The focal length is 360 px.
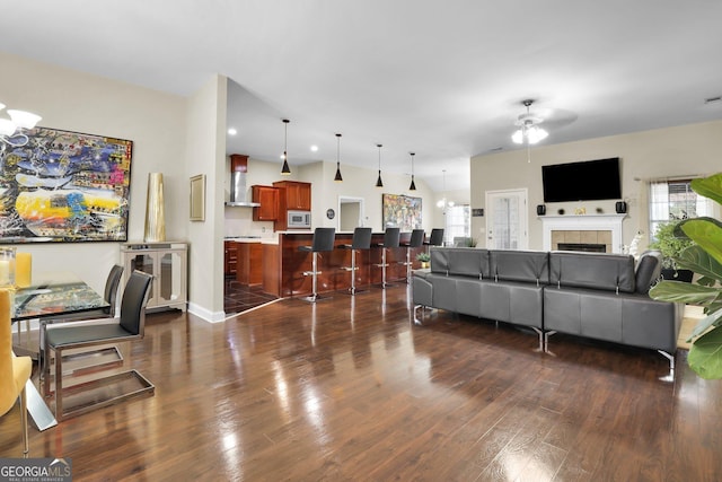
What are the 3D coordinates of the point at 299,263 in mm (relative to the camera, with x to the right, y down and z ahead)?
(-1040, 382, 6012)

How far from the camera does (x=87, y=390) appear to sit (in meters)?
2.38

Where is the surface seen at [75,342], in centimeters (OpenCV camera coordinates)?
(-169, 60, 210)

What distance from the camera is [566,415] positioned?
6.86 feet

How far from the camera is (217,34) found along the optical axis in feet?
11.0

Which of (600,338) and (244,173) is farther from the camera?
(244,173)

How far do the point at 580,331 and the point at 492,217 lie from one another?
17.8ft

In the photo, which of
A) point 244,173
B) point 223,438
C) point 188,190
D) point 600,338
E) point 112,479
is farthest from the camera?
point 244,173

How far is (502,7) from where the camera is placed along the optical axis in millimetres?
2957

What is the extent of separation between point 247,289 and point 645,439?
19.2 feet

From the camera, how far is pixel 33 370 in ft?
9.00

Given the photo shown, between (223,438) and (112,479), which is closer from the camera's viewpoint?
(112,479)

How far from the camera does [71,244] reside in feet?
13.2

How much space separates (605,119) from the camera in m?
5.74

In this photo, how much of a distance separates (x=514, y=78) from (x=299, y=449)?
448 centimetres

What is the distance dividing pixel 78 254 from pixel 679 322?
6074 millimetres

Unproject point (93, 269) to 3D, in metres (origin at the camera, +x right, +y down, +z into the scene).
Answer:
(-3.15, 0.33, 4.18)

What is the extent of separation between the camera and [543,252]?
11.8ft

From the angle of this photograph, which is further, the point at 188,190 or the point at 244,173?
the point at 244,173

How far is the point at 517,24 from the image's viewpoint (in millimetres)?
3191

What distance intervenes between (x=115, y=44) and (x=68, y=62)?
87 centimetres

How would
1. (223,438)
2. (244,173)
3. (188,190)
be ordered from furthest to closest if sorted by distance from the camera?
(244,173) → (188,190) → (223,438)

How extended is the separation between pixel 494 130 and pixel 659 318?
4.43m
